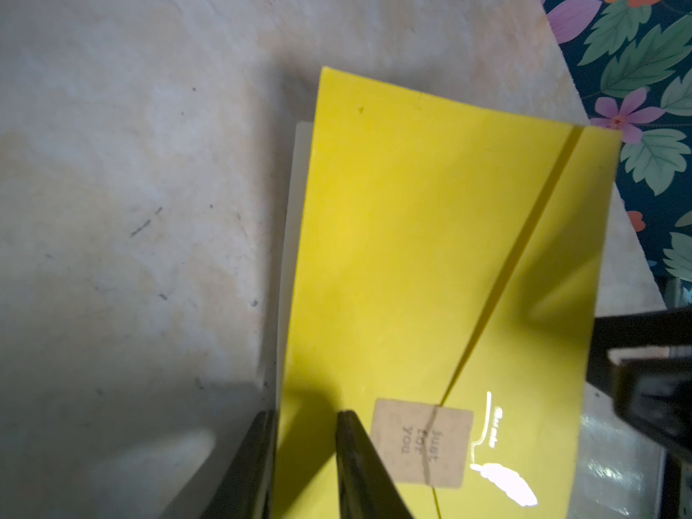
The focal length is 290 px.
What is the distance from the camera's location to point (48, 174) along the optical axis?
65mm

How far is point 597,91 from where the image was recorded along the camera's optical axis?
14.45 inches

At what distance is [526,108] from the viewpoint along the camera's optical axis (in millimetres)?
239

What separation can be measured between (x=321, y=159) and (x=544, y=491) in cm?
12.6

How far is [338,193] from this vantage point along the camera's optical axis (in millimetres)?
92

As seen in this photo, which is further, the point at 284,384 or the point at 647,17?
the point at 647,17

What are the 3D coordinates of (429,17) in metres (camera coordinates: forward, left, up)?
(0.174, -0.047, 0.130)

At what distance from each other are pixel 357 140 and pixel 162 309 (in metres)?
0.08

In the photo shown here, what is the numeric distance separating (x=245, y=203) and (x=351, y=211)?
0.04 m

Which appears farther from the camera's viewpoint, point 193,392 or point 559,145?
point 559,145

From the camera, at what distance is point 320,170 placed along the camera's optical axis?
9.0 centimetres

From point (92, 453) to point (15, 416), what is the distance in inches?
0.74

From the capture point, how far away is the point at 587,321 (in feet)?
0.36

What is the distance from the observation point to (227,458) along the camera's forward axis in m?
0.09

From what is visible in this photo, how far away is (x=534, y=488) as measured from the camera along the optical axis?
0.341 feet

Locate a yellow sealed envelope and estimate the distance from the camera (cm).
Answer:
(425,247), 10.0 cm

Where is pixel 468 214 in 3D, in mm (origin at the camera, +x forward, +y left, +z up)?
(103, -40, 14)

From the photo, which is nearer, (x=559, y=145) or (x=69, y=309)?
(x=69, y=309)
